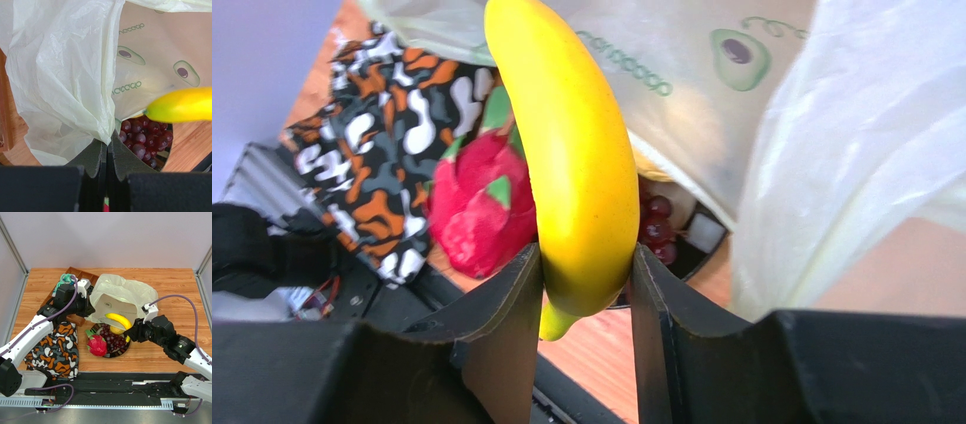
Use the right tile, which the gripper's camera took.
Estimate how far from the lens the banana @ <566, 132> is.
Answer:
roughly 122 mm
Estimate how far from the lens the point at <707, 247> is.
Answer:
roughly 278 mm
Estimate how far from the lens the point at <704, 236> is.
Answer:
roughly 282 mm
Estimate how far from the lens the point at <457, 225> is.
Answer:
roughly 268 mm
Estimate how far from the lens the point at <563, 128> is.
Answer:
roughly 123 mm
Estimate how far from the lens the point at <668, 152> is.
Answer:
roughly 245 mm
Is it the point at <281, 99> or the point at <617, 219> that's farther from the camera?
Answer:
the point at <281, 99>
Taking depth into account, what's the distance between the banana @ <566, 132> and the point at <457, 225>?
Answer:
roughly 172 mm
